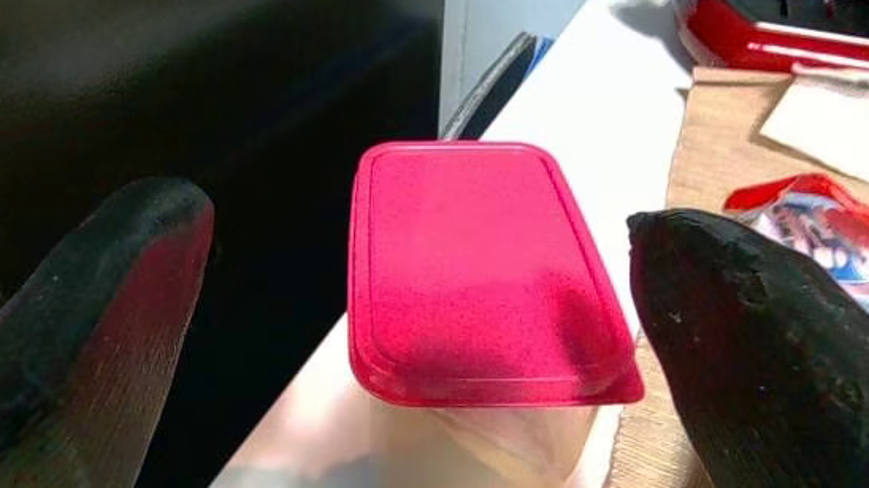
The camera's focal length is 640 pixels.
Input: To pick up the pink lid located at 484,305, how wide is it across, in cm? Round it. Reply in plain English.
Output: Best guess: 6 cm.
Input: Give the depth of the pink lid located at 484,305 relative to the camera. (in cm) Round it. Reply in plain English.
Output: Close to 14 cm.
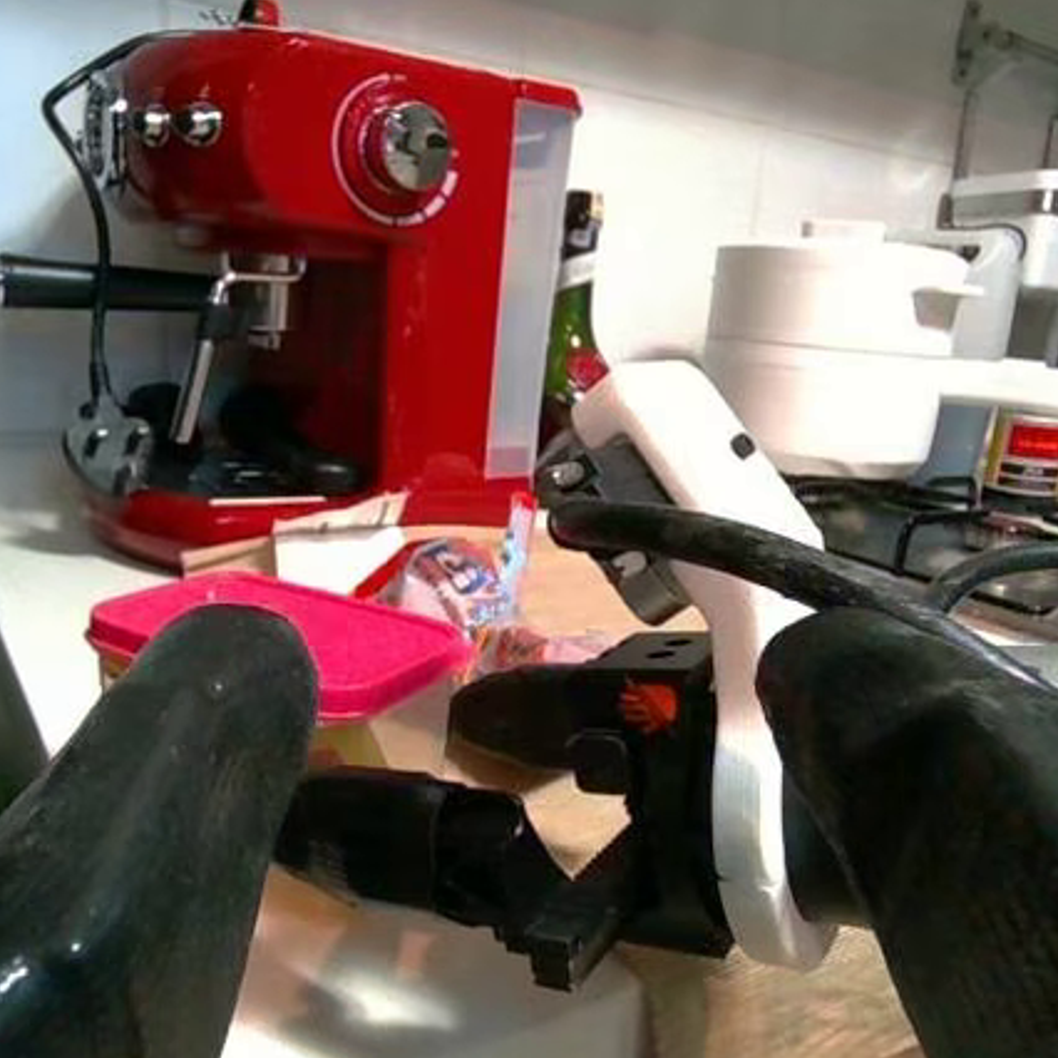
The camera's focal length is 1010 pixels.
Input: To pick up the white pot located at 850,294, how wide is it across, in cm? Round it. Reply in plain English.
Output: Best guess: 8 cm.
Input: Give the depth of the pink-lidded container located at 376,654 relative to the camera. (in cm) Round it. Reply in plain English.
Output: Close to 25 cm.
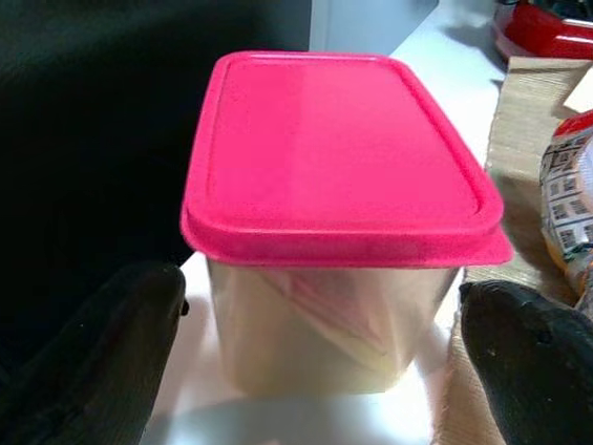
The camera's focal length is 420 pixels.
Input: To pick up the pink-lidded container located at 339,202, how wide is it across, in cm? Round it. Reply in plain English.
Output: Best guess: 6 cm.
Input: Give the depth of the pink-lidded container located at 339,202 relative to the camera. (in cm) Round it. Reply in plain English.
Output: Close to 9 cm.
